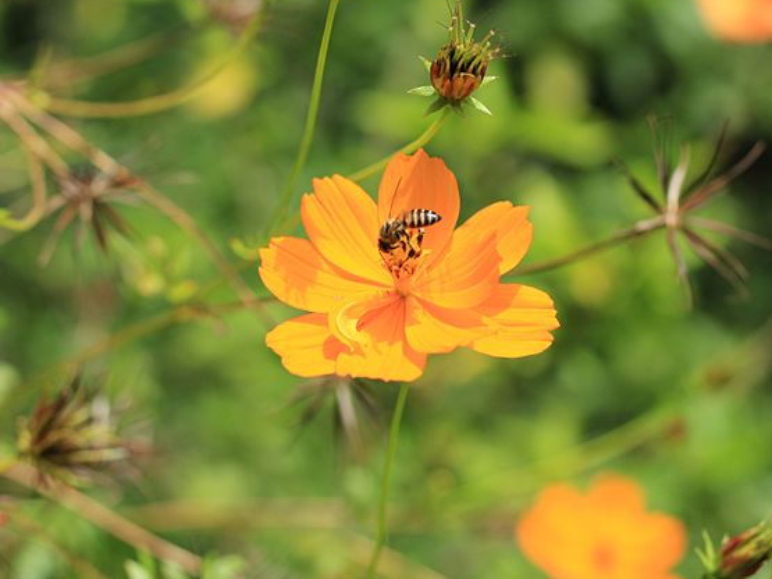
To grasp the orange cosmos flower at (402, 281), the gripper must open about 0.048 meters.
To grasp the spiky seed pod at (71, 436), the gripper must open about 0.021 meters.
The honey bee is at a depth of 0.307 meters.
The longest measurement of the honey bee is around 0.012 meters.
